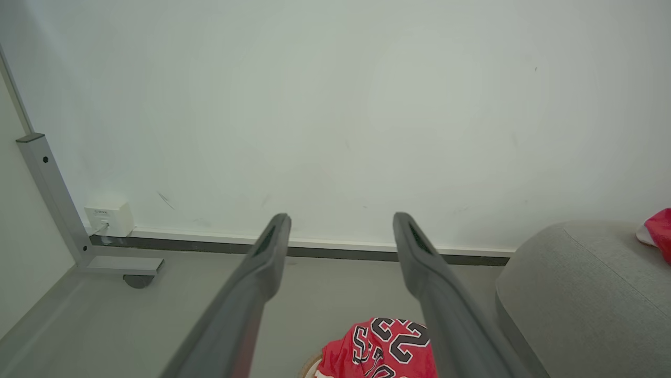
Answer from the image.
Q1. What's the distance from my viewpoint to the point at (588, 144)? (in metres)
A1. 0.667

Q2. Which of the point at (293, 93) or the point at (446, 227) is the shorter distance from the camera?
A2. point at (293, 93)

Q3. please estimate depth for the point at (359, 71)
(in metres)
A3. 0.556

Q4. What's the straight distance from the point at (588, 144) over to the point at (293, 93)? (in metres)
A4. 0.793

